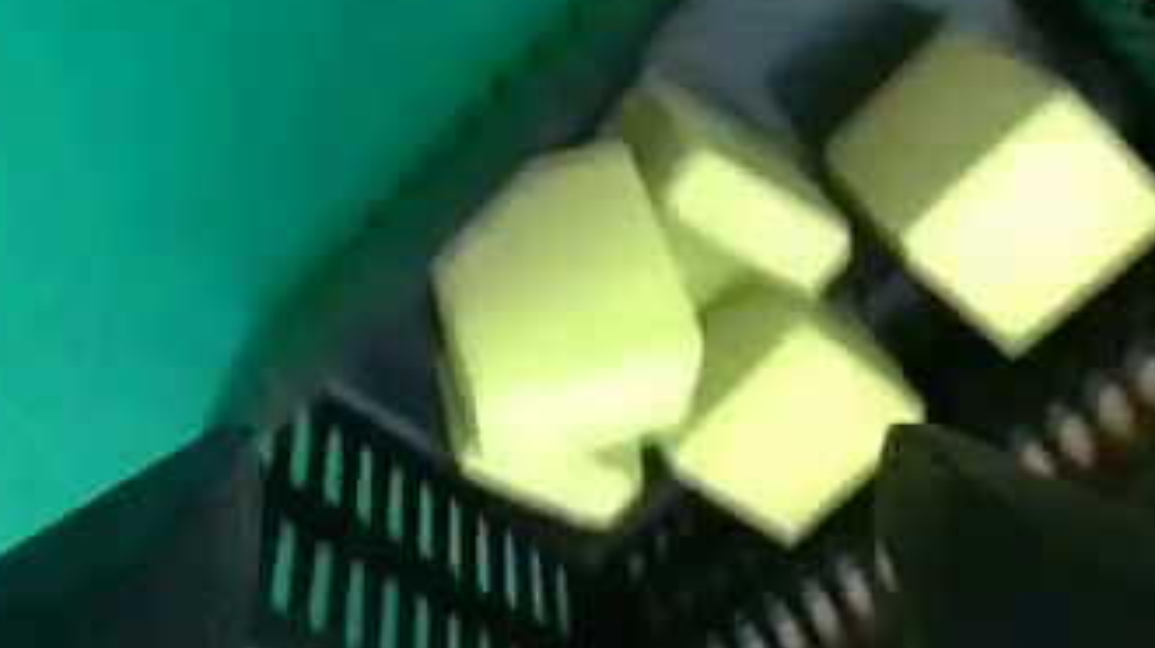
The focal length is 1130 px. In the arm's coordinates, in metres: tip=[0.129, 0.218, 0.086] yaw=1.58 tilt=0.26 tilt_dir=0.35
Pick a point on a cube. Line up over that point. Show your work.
Cube: at (575, 341)
Where the gripper would land: (483, 73)
Error right in the image: about 0.009 m
Error up in the image: about -0.022 m
Image right, in the arm's axes = (cos(yaw), sin(yaw)) = (cos(1.58), sin(1.58)) = (-0.009, 1.000)
Image up, in the arm's axes = (-sin(yaw), cos(yaw)) = (-1.000, -0.009)
Move = error right * image right + error up * image up = 0.009 * (-0.009, 1.000) + (-0.022) * (-1.000, -0.009) = (0.022, 0.009) m
New position = tip + move = (0.129, 0.218) + (0.022, 0.009) = (0.151, 0.227) m
Distance to move = sqrt(0.022^2 + 0.009^2) = 0.024 m
Lined up before the move (within 0.02 m)? 0.024 >= 0.02, so no
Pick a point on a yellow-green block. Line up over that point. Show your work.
Yellow-green block: at (1009, 197)
Where the gripper would land: (483, 73)
Error right in the image: about 0.073 m
Error up in the image: about -0.006 m
Image right, in the arm's axes = (cos(yaw), sin(yaw)) = (cos(1.58), sin(1.58)) = (-0.009, 1.000)
Image up, in the arm's axes = (-sin(yaw), cos(yaw)) = (-1.000, -0.009)
Move = error right * image right + error up * image up = 0.073 * (-0.009, 1.000) + (-0.006) * (-1.000, -0.009) = (0.005, 0.073) m
New position = tip + move = (0.129, 0.218) + (0.005, 0.073) = (0.134, 0.291) m
Distance to move = sqrt(0.005^2 + 0.073^2) = 0.073 m
Lined up before the move (within 0.02 m)? 0.073 >= 0.02, so no
